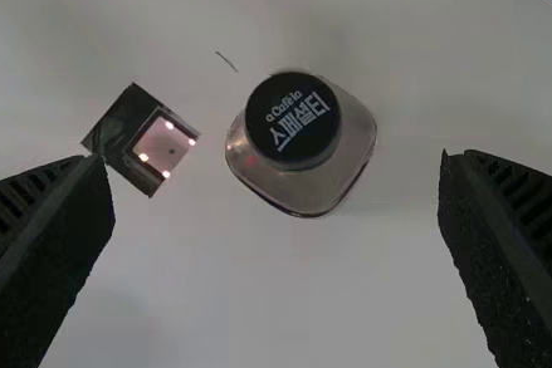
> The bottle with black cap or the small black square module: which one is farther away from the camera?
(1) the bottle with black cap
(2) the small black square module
(2) the small black square module
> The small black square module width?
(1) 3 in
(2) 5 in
(1) 3 in
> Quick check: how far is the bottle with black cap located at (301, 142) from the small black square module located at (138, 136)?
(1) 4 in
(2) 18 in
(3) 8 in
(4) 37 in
(3) 8 in
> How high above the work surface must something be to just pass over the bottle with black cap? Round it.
6 in
